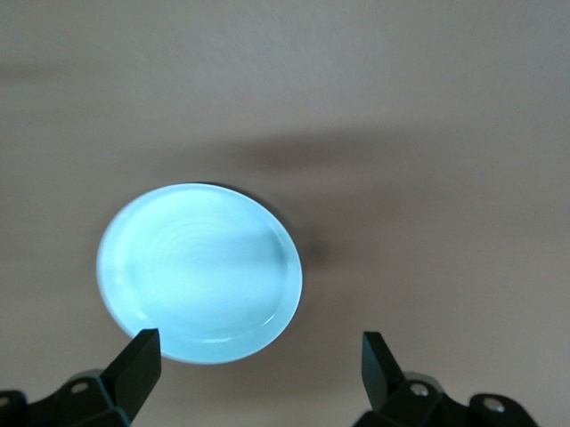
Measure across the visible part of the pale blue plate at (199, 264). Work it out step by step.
True size: about 19.2 cm
Opposite edges: (112, 221), (287, 323)
Size in pixels = sqrt((287 - 112)^2 + (323 - 221)^2) = 203 px
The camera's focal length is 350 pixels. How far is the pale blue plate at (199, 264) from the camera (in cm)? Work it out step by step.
Depth = focal length * true size / size in pixels = 350 * 19.2 / 203 = 33.1 cm
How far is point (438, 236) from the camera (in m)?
0.327
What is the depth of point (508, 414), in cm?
9.2
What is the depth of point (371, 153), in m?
0.302
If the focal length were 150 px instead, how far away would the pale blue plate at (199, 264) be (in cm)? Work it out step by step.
Depth = focal length * true size / size in pixels = 150 * 19.2 / 203 = 14.2 cm
